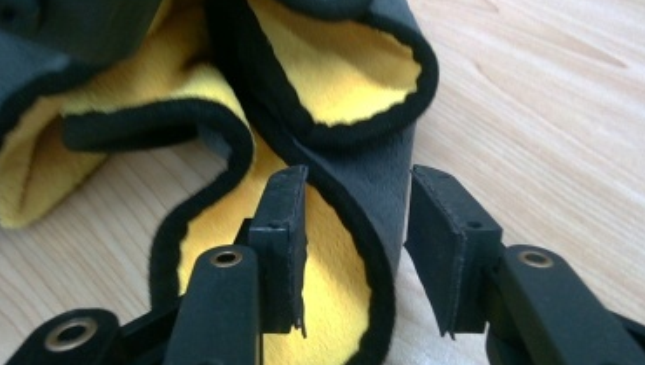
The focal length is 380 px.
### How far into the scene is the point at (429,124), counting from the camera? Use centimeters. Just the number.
17.1

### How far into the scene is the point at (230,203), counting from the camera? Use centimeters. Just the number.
13.4

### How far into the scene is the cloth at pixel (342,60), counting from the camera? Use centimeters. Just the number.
13.9

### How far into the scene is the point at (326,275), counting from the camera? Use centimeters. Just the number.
12.6

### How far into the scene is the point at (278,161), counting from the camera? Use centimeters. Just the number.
14.7

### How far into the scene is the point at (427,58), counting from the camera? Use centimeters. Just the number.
13.2

